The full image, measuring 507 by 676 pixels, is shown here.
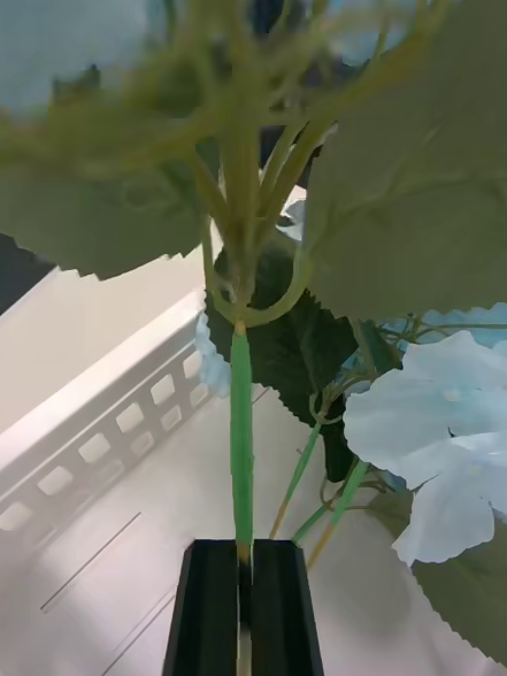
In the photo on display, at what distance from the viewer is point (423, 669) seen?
26.6cm

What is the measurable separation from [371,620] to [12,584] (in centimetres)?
21.7

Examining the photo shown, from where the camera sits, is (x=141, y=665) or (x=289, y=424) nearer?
(x=141, y=665)

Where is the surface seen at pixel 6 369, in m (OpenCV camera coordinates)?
(-0.191, 0.024, 0.345)

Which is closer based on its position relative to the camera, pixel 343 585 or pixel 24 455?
pixel 24 455

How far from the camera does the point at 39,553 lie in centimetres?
27.5

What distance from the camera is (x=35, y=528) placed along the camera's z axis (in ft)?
0.845

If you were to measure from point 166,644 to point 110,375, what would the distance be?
0.160m

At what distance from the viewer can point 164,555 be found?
0.284 metres

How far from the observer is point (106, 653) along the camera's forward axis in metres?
0.255

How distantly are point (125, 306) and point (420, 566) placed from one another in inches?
11.43

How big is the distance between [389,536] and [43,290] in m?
0.334

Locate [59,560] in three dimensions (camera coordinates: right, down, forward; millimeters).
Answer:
(-120, 137, 277)

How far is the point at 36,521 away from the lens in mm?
253

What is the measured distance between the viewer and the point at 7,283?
0.391m

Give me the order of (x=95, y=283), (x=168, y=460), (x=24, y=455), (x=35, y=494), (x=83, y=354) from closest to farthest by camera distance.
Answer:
(x=24, y=455) < (x=35, y=494) < (x=168, y=460) < (x=83, y=354) < (x=95, y=283)

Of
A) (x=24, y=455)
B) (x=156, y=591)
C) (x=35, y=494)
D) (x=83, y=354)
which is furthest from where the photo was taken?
(x=83, y=354)

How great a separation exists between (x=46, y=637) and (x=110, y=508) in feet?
0.245

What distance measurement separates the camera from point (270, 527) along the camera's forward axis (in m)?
0.299

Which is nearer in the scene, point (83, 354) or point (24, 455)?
point (24, 455)

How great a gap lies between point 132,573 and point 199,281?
235mm

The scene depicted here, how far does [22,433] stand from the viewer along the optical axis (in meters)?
0.214

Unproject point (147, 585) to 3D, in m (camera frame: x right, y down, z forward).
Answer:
(-0.064, 0.151, 0.275)
